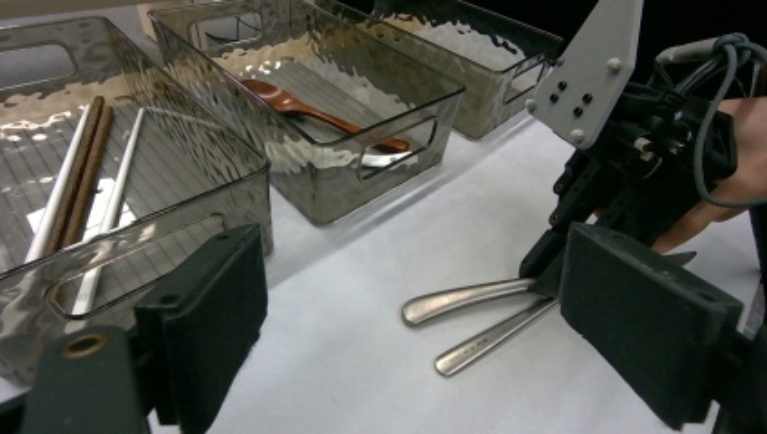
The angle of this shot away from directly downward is 45 deg.
